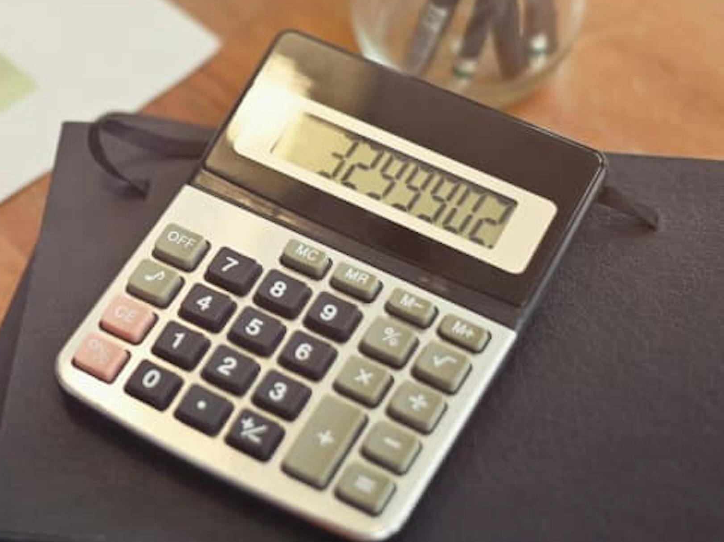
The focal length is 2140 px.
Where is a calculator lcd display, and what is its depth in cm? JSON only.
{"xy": [397, 180], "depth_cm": 66.0}
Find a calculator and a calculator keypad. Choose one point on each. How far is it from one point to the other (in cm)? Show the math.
Calculator: pixel (333, 285), depth ≈ 63.9 cm
Calculator keypad: pixel (286, 365), depth ≈ 62.5 cm
Offset in the image plane ≈ 2.8 cm
Depth offset = 63.9 − 62.5 = 1.4 cm
Distance = √(offset in the image plane² + depth offset²) = √(2.8² + 1.4²) = 3.1 cm
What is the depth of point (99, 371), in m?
0.633
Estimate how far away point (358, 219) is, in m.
0.654
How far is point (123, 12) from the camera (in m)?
0.780
